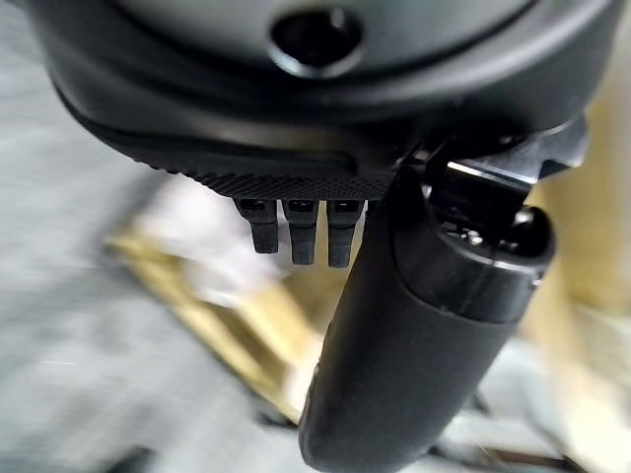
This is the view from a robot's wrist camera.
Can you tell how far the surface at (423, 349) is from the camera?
6 centimetres
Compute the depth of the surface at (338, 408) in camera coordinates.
8 centimetres
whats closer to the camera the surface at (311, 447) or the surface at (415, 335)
The surface at (415, 335)
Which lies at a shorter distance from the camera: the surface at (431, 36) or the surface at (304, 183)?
The surface at (431, 36)
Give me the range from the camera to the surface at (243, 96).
5 centimetres
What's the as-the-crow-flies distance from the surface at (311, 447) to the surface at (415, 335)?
5 centimetres
